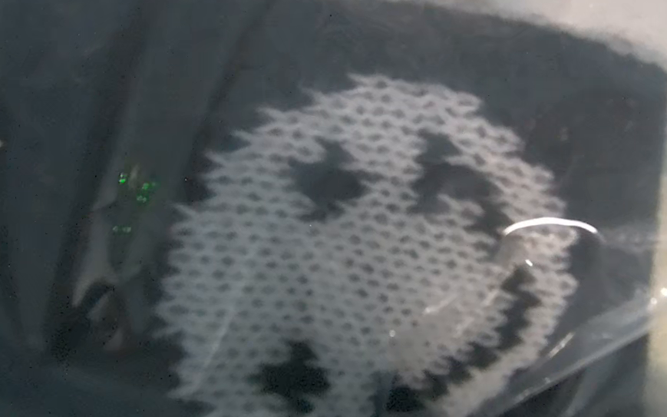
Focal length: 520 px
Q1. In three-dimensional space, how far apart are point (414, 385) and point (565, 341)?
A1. 0.031 m.

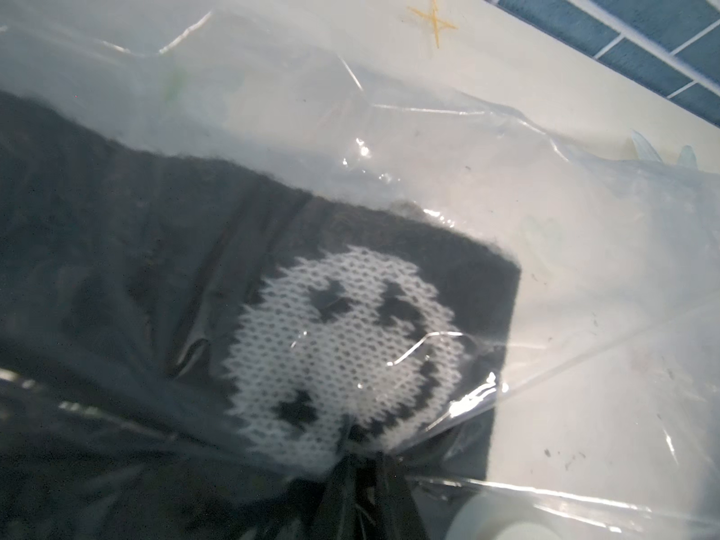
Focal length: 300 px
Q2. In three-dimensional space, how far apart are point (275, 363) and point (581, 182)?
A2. 0.221 m.

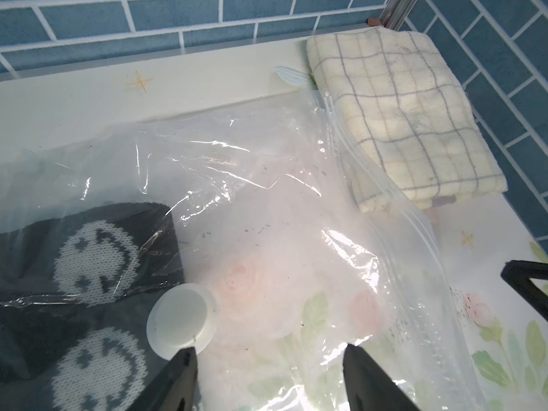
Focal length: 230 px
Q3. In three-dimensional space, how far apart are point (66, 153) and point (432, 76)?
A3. 0.472 m.

